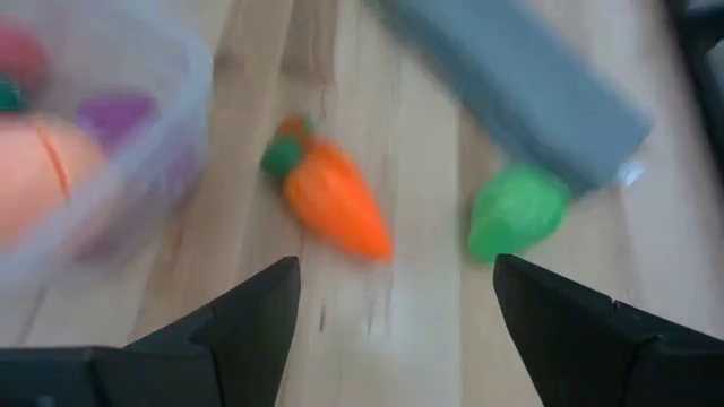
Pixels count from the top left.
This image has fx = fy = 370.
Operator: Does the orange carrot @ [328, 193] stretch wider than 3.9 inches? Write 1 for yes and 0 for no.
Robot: 0
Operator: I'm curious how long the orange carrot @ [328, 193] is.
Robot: 3 inches
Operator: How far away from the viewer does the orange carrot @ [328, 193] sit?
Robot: 8 inches
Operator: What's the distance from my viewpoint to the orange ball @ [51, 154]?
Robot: 5 inches
